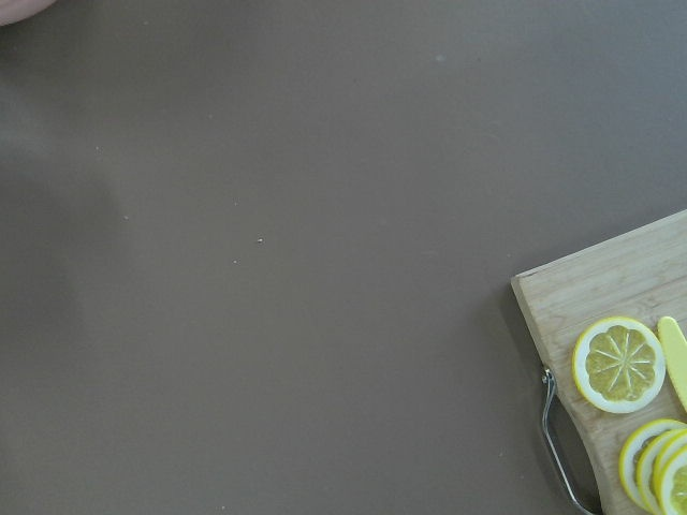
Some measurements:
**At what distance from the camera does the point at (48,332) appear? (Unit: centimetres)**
32.6cm

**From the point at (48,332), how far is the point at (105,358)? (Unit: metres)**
0.042m

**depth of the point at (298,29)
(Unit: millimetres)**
348mm

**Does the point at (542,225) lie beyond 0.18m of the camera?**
yes

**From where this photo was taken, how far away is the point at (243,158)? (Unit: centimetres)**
34.0cm

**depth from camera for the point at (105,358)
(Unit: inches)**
12.8in

